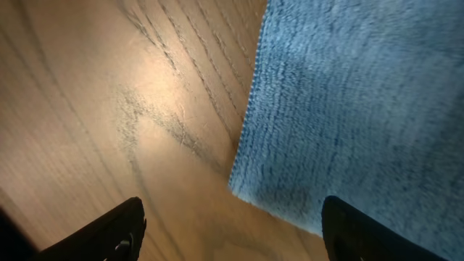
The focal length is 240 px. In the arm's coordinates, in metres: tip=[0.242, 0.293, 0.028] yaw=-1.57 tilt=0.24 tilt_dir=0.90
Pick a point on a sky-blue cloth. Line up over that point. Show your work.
Sky-blue cloth: pixel (353, 131)
Where the gripper would land: (243, 171)
Error right in the picture ≈ 0.053 m
Error up in the picture ≈ 0.028 m
Picture right, in the arm's axes = (cos(yaw), sin(yaw)) = (cos(-1.57), sin(-1.57)) = (0.001, -1.000)
Picture up, in the arm's axes = (-sin(yaw), cos(yaw)) = (1.000, 0.001)
Move = error right × picture right + error up × picture up = 0.053 × (0.001, -1.000) + 0.028 × (1.000, 0.001) = (0.028, -0.053) m
Goal = tip + move = (0.242, 0.293) + (0.028, -0.053) = (0.270, 0.240) m
Distance to move = √(0.028² + (-0.053)²) = 0.060 m
Lined up already (within 0.02 m)? 0.060 ≥ 0.02, so no
